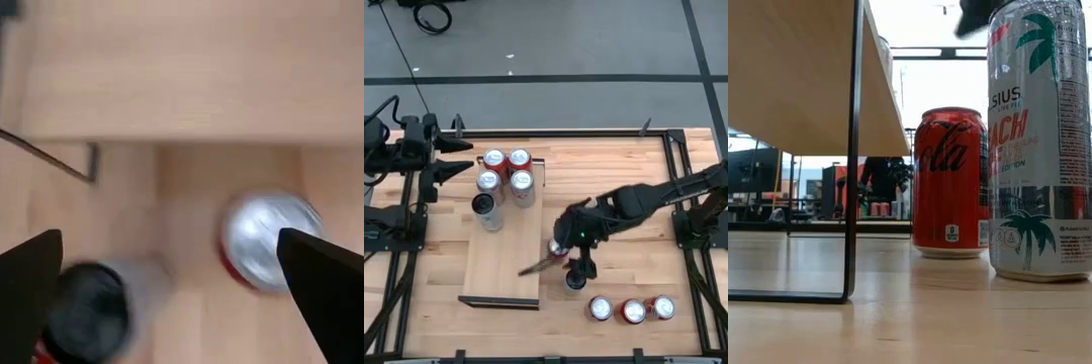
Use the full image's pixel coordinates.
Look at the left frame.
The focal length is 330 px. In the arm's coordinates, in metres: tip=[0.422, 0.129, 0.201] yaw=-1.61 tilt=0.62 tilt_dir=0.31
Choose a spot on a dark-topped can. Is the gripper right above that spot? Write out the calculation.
Dark-topped can: pixel (91, 313)
Where the gripper would land: (206, 249)
Offset right in the image ≈ -0.052 m
Offset up in the image ≈ -0.035 m
Image right, in the arm's axes = (cos(yaw), sin(yaw)) = (cos(-1.61), sin(-1.61)) = (-0.039, -0.999)
Image up, in the arm's axes = (-sin(yaw), cos(yaw)) = (0.999, -0.039)
Move = offset right × image right + offset up × image up = -0.052 × (-0.039, -0.999) + (-0.035) × (0.999, -0.039) = (-0.033, 0.053) m
New position = tip + move = (0.422, 0.129) + (-0.033, 0.053) = (0.389, 0.182) m
Length of the move = √((-0.033)² + 0.053²) = 0.062 m
Lined up (within 0.02 m)? 0.062 ≥ 0.02, so no
